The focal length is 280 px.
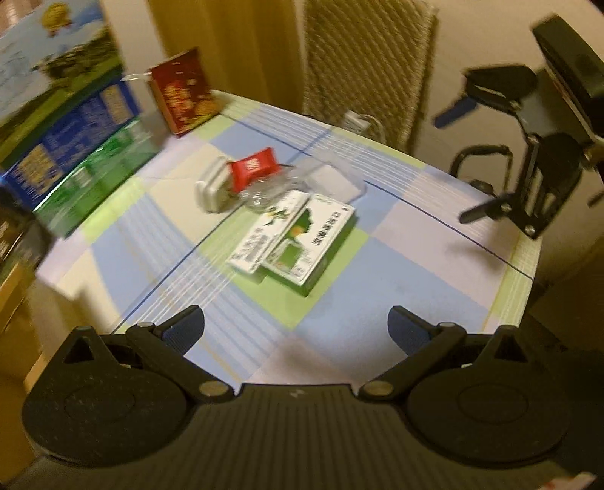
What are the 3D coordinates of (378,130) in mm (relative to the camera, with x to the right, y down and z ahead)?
(257, -340, 820)

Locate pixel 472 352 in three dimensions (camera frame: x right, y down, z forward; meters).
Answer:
(0.061, 0.040, 0.078)

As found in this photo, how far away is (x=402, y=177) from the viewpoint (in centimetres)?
38.5

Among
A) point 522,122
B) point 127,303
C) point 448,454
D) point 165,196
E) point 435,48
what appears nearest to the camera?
point 448,454

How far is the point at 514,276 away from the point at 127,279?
1.705 ft

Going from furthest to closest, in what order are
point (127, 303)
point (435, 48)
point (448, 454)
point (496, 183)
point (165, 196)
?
point (496, 183)
point (435, 48)
point (165, 196)
point (127, 303)
point (448, 454)

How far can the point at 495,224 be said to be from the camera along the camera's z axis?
0.316 m

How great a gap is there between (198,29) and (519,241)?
863mm

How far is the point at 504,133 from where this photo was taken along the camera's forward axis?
2.095 ft

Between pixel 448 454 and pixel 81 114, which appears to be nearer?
pixel 448 454

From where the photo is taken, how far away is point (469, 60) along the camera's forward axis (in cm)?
56.5

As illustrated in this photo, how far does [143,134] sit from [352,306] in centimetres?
46.9

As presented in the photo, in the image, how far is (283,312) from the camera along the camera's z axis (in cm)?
30.0

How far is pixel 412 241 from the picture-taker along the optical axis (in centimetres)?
32.4

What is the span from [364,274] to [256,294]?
0.411 ft

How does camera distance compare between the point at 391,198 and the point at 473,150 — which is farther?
the point at 473,150

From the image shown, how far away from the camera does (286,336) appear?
28.4 cm

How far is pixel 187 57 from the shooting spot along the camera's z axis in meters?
0.402

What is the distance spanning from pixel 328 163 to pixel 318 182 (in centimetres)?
4.5

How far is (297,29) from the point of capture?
2.763 feet

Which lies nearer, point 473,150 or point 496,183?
point 473,150

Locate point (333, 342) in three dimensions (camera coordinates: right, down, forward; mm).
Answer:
(37, 107, 273)

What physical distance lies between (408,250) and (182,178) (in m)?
0.373
